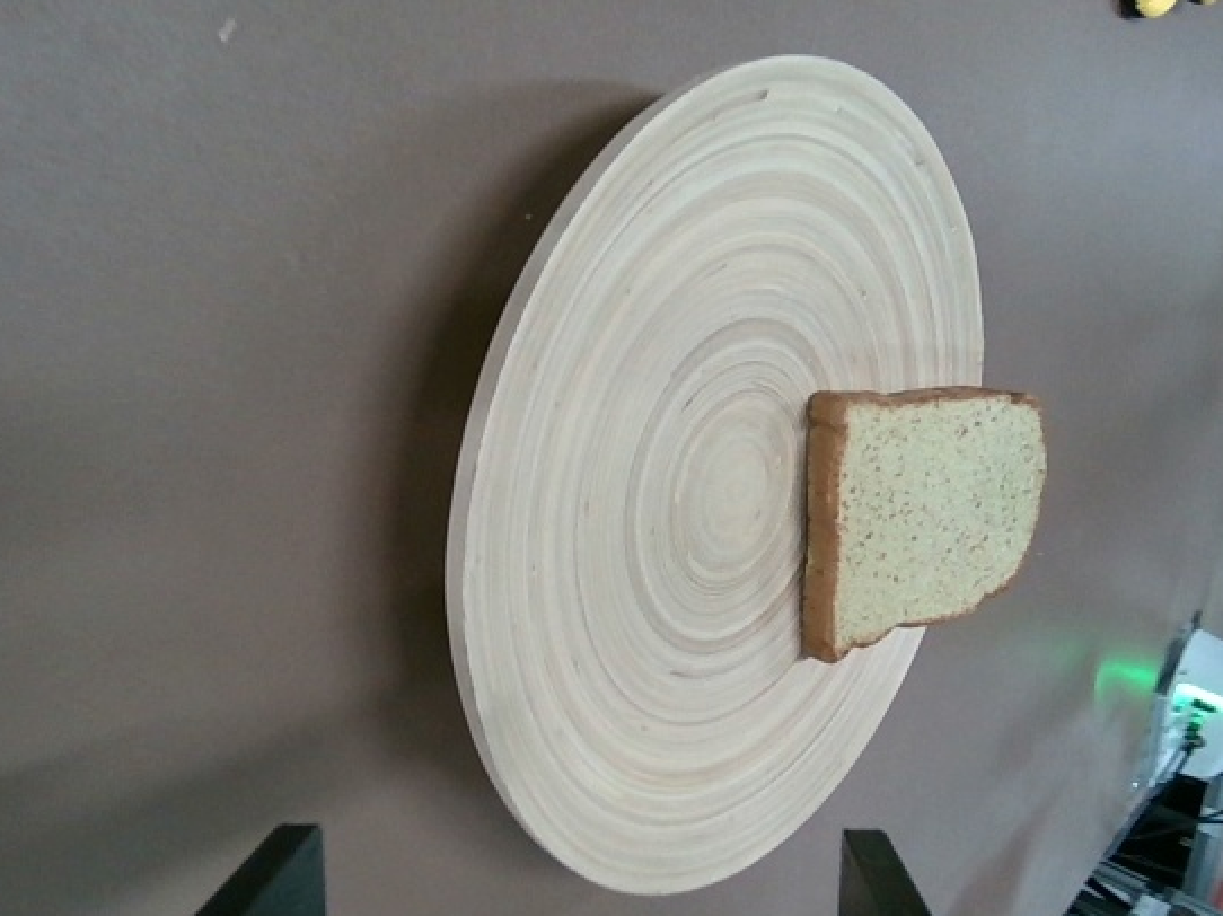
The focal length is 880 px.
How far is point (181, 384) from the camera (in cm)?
19.7
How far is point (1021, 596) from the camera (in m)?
0.656
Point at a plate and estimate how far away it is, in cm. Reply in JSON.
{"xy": [657, 416], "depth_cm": 29.7}
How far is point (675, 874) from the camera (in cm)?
32.1
